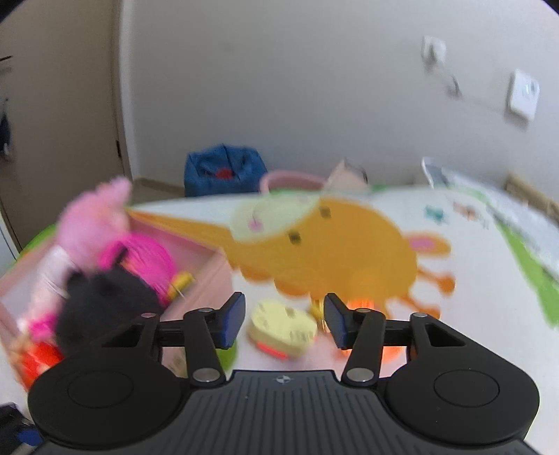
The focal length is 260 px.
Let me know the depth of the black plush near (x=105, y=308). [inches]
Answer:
around 5.0 inches
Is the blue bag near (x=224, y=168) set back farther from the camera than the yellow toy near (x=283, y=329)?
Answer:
yes
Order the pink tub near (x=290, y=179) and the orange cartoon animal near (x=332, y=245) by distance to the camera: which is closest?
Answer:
the orange cartoon animal
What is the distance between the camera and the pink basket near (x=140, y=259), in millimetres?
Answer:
around 191 millimetres
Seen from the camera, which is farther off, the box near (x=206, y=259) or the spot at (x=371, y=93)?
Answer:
the spot at (x=371, y=93)
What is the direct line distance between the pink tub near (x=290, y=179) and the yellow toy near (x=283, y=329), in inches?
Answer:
around 30.6 inches
